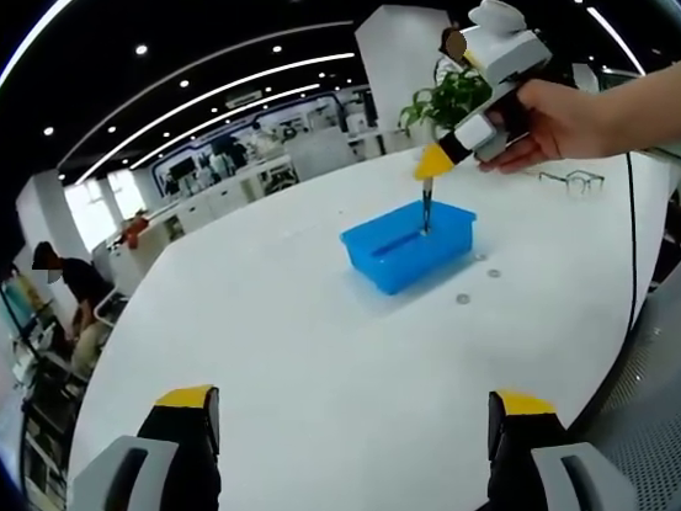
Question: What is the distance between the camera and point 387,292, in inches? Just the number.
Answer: 12.4

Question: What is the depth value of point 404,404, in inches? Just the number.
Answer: 7.4

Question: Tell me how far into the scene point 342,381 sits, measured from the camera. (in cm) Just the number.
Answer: 23.0

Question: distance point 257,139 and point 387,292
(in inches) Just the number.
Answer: 212.3

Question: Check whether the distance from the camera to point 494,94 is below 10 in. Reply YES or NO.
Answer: YES

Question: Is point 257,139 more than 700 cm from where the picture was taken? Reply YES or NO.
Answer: NO

